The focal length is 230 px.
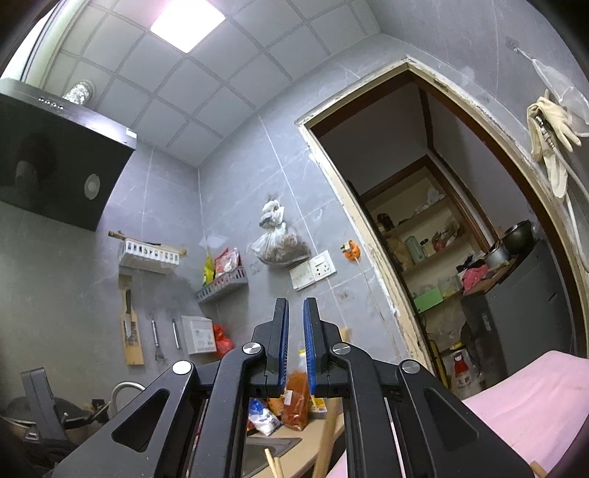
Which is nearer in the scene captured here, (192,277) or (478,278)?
(192,277)

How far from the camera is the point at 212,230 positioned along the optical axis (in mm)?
1197

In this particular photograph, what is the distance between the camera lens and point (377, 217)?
6.679 ft

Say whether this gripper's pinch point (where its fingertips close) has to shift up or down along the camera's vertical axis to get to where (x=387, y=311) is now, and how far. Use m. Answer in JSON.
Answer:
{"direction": "down", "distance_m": 0.171}

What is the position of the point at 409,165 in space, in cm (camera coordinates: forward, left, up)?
(189.1, -113.8, 77.8)

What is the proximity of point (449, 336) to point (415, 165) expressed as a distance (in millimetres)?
1576

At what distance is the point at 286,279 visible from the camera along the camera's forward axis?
2.846ft

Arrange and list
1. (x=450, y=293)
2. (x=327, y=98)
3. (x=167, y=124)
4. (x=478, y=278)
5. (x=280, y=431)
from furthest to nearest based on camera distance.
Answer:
(x=450, y=293), (x=478, y=278), (x=167, y=124), (x=327, y=98), (x=280, y=431)

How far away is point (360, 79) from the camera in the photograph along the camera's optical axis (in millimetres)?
890

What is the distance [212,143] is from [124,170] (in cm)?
64.8

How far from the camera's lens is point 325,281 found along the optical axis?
2.549 ft

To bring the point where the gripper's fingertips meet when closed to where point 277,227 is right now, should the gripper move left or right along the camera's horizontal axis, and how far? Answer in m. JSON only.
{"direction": "left", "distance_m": 0.057}

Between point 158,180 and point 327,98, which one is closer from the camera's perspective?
point 327,98

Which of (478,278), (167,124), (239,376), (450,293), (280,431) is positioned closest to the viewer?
(239,376)

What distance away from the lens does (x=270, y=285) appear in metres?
0.90

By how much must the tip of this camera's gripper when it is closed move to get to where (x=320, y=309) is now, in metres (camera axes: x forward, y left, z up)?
(0.633, -0.098, -0.183)

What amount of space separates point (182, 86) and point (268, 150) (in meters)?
0.66

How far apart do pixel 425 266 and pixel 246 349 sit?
2035mm

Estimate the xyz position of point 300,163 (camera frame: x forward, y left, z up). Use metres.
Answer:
(0.967, -0.036, 0.366)

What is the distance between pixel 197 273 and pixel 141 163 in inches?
28.80

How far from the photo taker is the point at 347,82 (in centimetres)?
92.7

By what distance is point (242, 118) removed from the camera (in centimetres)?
127.9

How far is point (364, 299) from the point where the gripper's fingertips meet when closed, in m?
0.62

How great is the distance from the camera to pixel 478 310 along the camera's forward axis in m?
0.84

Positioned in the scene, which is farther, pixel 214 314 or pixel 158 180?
pixel 158 180

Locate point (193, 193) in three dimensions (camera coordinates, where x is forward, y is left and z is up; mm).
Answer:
(1331, 630, 337)

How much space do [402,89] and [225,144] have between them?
1.31m
